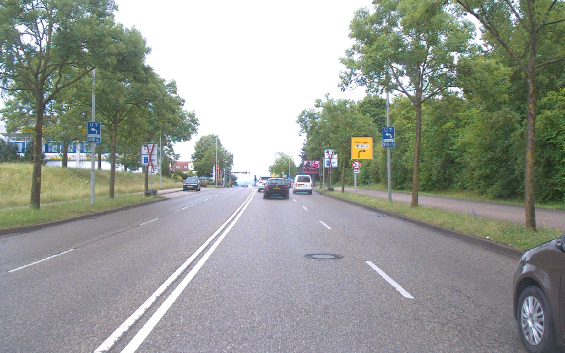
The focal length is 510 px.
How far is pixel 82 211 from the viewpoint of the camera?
22.3 meters

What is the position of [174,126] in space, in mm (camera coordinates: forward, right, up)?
(38518, -8165, 3606)

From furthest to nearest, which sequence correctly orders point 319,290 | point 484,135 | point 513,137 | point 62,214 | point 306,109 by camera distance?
point 306,109 > point 484,135 > point 513,137 > point 62,214 > point 319,290

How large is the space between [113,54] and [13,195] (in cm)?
1301

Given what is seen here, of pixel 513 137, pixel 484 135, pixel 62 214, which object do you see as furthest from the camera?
pixel 484 135

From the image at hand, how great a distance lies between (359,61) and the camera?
869 inches

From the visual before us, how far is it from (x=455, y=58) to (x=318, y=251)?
530 inches

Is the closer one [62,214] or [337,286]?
[337,286]

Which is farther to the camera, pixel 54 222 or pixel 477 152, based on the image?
pixel 477 152

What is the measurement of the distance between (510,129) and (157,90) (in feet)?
64.2

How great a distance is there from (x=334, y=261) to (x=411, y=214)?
10916 millimetres

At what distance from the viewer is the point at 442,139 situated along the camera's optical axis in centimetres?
4185

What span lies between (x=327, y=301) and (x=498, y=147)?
24.8 m

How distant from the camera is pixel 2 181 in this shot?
32.6 metres

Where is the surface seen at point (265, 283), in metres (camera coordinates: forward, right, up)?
(7.37, -0.24, -1.48)

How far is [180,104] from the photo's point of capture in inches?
1279

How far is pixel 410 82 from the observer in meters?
22.4

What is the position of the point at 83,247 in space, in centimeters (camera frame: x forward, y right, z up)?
(1194, -467, -159)

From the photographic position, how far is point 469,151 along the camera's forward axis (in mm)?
34685

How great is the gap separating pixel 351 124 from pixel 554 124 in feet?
60.2

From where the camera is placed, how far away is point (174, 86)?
32.3 m

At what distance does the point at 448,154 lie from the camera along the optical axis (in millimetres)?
39016
